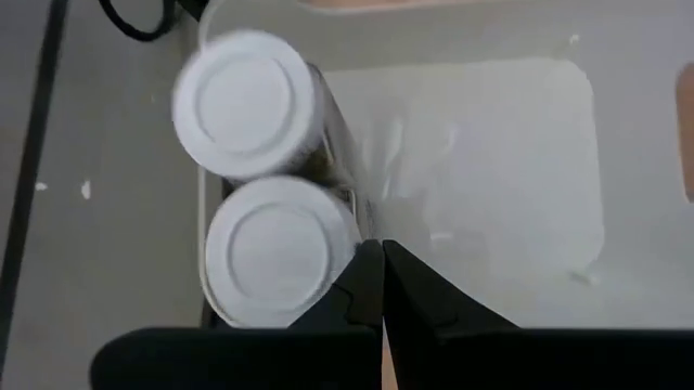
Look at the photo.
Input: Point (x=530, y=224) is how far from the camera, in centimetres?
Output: Somewhere near 19.4 centimetres.
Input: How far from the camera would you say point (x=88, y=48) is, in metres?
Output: 1.191 metres or so.
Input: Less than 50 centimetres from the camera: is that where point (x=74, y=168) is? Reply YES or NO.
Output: NO
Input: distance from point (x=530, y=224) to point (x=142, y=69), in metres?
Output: ~1.322 metres
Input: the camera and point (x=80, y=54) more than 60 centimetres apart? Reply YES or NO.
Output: YES
